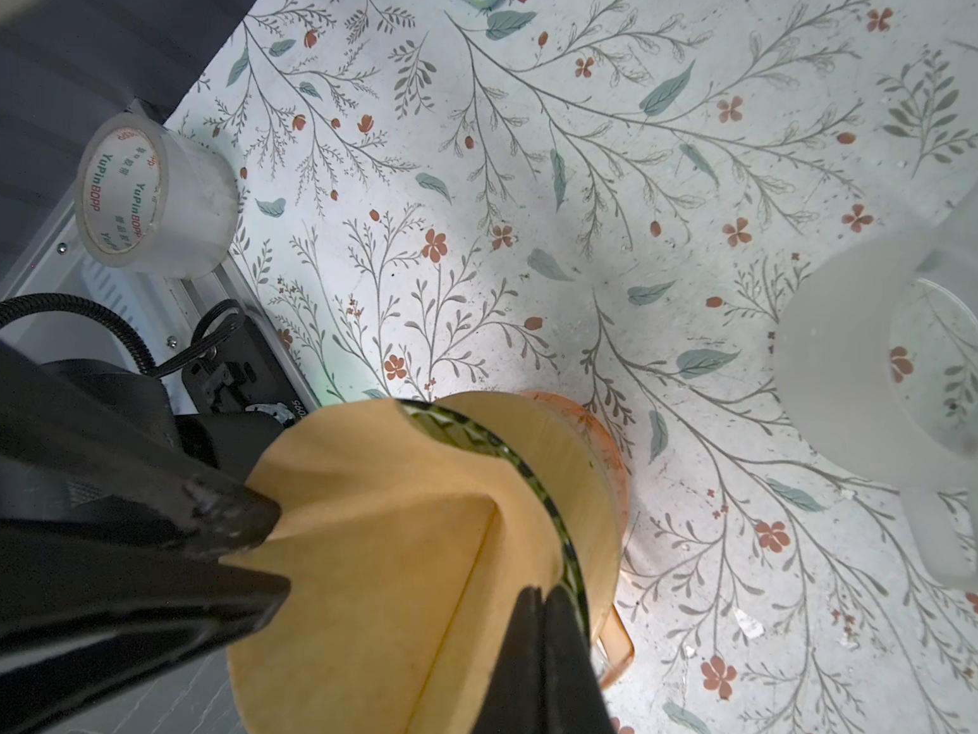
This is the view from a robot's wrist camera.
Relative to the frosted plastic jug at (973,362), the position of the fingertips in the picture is lower.
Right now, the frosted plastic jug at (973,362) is 9.0 inches from the gripper tips.
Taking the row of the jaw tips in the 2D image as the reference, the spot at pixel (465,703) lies below it.
